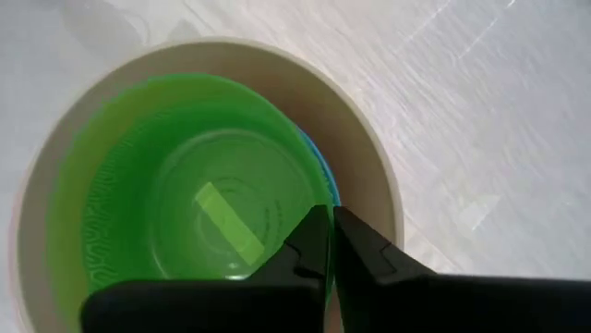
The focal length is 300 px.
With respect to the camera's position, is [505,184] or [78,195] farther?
[505,184]

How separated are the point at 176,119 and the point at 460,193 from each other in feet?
0.736

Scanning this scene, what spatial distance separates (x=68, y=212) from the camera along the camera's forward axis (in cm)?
13.2

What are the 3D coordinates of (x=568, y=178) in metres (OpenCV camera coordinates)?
(0.227, 0.008, 0.246)

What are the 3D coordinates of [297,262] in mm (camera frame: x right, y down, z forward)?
(1, 20, 64)

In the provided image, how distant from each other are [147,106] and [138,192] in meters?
0.046

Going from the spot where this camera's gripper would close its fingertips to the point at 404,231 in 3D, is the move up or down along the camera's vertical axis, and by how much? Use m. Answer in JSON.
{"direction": "down", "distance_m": 0.033}

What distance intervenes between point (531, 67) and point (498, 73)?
3.1 cm

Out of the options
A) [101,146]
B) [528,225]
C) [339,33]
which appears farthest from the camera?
[339,33]

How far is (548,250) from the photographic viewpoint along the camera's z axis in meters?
0.234

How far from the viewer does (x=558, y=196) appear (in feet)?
0.798

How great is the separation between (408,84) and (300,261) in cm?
24.8

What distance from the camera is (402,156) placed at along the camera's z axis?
10.03 inches

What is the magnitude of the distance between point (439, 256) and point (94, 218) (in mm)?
234

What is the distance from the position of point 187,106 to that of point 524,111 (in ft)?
0.922

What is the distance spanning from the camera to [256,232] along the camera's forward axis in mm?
155

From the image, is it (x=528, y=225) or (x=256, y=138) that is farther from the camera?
(x=528, y=225)

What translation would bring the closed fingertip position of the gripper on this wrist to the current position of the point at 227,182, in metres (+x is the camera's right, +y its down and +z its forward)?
(-0.045, -0.011, 0.044)

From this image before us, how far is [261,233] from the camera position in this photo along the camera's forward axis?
0.509ft

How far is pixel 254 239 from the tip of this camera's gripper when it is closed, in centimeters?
5.9

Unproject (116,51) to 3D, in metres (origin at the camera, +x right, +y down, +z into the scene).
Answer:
(-0.172, -0.112, 0.285)

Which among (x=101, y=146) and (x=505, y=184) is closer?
(x=101, y=146)

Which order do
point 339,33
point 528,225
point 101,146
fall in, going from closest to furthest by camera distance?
point 101,146 < point 528,225 < point 339,33

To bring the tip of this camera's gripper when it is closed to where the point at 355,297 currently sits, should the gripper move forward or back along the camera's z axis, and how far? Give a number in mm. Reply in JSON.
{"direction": "back", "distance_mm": 38}

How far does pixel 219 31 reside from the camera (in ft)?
0.943

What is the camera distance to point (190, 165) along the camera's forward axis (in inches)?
5.96

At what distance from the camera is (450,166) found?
25.2 centimetres
